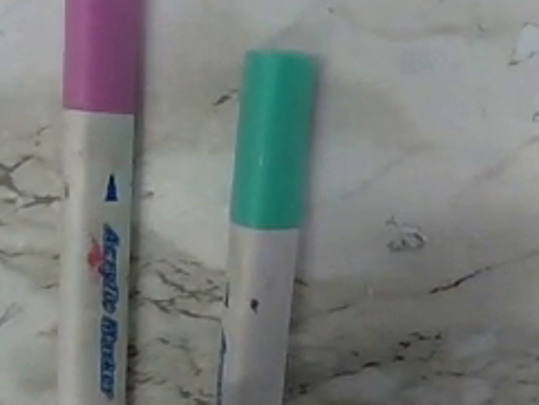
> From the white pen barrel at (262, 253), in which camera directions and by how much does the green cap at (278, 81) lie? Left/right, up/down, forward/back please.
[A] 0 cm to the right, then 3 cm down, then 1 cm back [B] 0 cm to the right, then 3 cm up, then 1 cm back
[B] 0 cm to the right, then 3 cm up, then 1 cm back
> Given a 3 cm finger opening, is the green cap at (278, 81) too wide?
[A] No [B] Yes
[A] No
